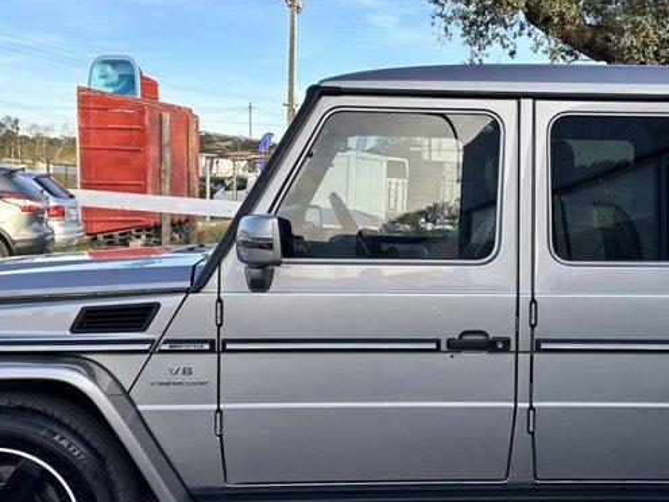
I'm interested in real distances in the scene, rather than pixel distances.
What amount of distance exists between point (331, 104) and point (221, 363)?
1.03 meters

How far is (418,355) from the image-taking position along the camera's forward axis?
318cm

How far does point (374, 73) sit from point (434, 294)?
0.86m

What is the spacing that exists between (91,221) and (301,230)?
1453 centimetres

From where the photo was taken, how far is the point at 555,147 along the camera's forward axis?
3206 millimetres

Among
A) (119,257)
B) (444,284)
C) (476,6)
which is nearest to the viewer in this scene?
(444,284)

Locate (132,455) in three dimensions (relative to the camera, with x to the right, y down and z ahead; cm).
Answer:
(-71, 73, 328)

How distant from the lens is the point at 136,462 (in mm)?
3273

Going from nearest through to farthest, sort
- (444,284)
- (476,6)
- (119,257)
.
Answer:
(444,284) < (119,257) < (476,6)

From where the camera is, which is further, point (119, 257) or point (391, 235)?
point (119, 257)

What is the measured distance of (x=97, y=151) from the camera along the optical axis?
16477 millimetres

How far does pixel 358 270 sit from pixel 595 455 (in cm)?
113

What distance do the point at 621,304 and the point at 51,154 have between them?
49318 mm

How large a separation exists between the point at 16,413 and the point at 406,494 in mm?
1443

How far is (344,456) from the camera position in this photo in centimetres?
327

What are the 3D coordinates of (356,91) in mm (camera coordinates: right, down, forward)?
(87, -589, 3267)

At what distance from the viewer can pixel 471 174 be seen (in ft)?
10.6

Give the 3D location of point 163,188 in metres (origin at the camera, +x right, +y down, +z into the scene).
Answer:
(-3.18, -1.19, 17.34)

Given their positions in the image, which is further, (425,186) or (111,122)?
(111,122)

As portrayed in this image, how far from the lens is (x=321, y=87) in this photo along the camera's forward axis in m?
3.28

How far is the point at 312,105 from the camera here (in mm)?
3305

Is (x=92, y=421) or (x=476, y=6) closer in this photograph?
(x=92, y=421)

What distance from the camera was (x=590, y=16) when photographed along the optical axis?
16.9m
